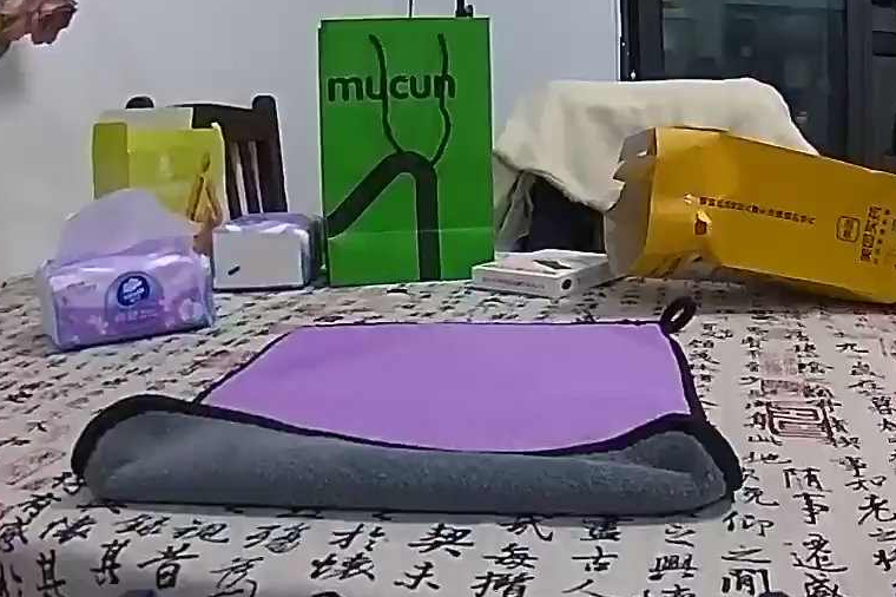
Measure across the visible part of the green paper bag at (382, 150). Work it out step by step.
Real size ≈ 17.2 cm
Endpoints: (321, 152), (491, 148)
Size in the image = √((491 - 321)² + (152 - 148)²) = 170 px
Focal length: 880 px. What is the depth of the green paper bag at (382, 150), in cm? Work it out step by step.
Depth = focal length × real size / size in the image = 880 × 17.2 / 170 = 89.0 cm
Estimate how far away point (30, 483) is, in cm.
40.5
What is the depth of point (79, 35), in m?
1.13
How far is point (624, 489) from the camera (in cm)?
35.7
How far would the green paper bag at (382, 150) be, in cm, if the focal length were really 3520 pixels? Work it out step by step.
Depth = focal length × real size / size in the image = 3520 × 17.2 / 170 = 356.1 cm
